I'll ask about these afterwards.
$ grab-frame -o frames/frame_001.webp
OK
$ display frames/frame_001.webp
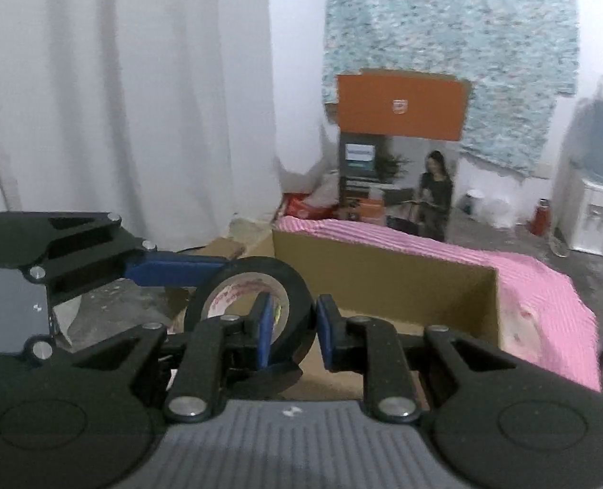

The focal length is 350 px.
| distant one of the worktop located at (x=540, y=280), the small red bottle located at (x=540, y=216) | The small red bottle. |
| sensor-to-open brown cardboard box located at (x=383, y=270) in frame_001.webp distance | 0.45 m. |
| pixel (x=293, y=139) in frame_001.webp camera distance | 1.66 m. |
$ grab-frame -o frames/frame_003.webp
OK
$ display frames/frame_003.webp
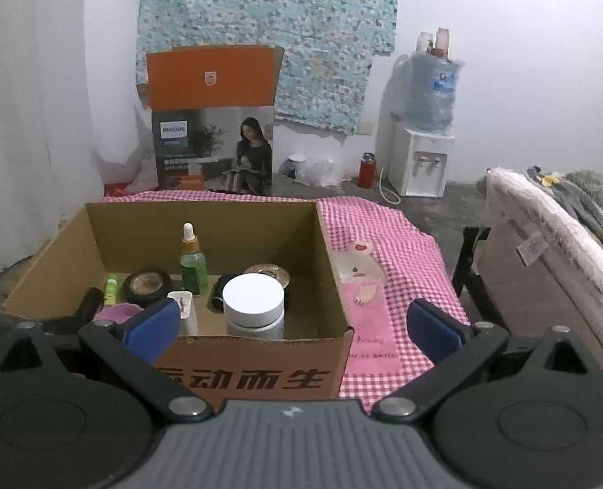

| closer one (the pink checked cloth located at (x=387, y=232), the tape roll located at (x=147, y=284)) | The tape roll. |
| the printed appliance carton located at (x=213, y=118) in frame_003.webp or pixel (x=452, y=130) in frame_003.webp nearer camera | The printed appliance carton located at (x=213, y=118) in frame_003.webp. |
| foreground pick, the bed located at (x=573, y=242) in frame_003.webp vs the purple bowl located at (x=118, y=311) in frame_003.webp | The purple bowl. |
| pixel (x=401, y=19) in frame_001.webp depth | 1.50 m. |
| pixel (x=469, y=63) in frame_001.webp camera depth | 1.46 m. |
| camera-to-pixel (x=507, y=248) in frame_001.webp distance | 1.46 m. |
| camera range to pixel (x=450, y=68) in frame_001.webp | 1.52 m. |
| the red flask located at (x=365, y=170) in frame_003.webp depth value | 1.86 m. |
